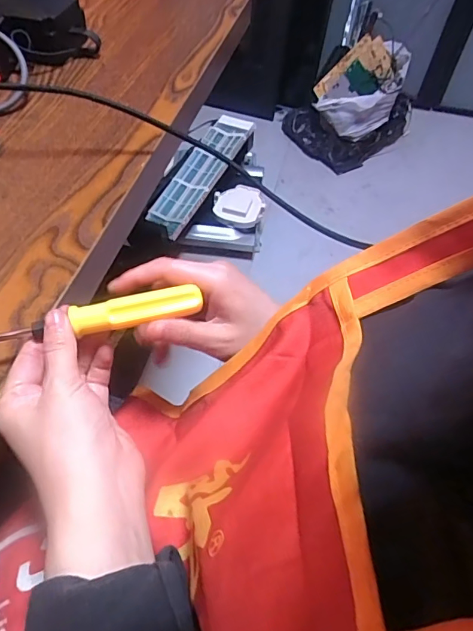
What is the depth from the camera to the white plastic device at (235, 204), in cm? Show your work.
Opposite edges: (212, 207), (265, 207)
Actual span across the line of sight ≈ 14.9 cm
Span in the image = 265 − 212 = 53 px
Focal length ≈ 460 px
Depth = focal length × actual span ÷ span in the image = 460 × 14.9 ÷ 53 = 129.3 cm
